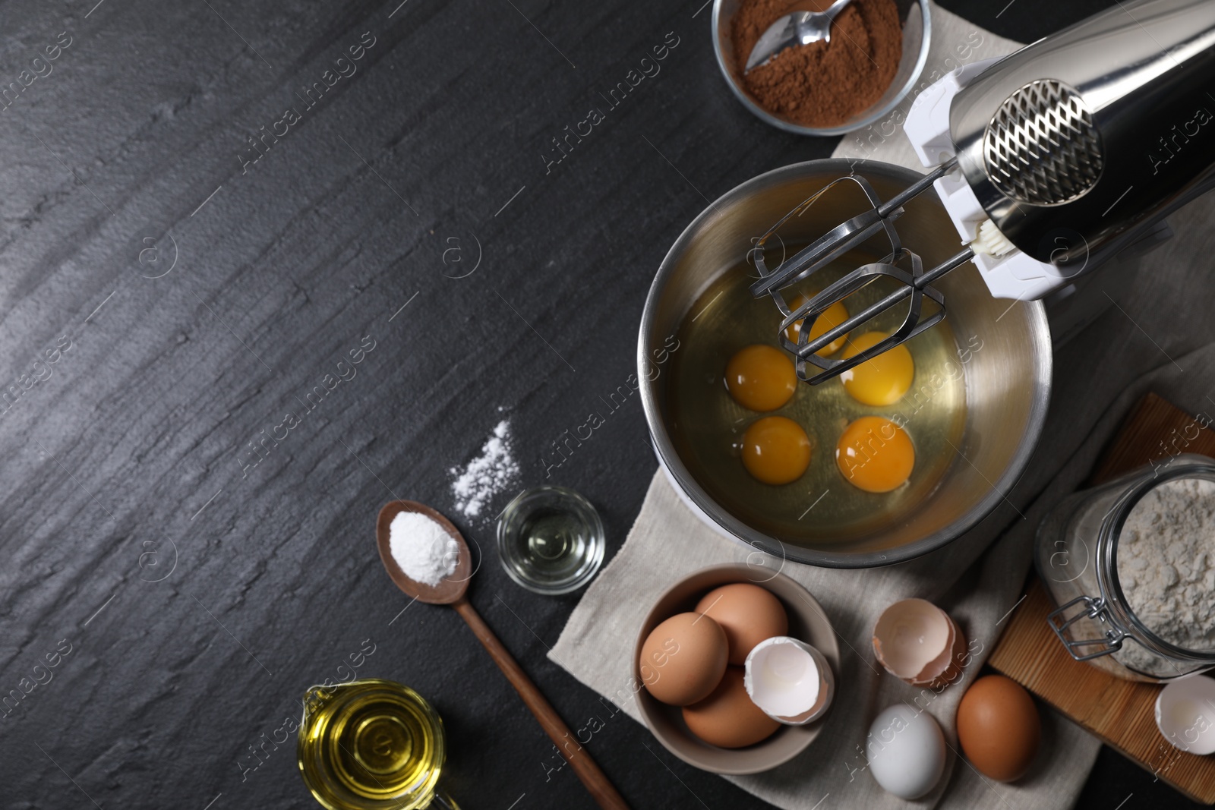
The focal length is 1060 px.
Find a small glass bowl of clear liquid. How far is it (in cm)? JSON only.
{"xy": [550, 540], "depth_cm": 61.6}
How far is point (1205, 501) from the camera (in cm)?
53.4
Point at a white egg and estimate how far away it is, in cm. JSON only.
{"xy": [905, 751], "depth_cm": 56.2}
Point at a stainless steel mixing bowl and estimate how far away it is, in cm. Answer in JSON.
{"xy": [970, 312], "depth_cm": 55.8}
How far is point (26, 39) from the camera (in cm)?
63.9
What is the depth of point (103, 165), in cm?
63.6
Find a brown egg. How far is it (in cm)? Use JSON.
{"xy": [999, 728], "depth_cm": 55.8}
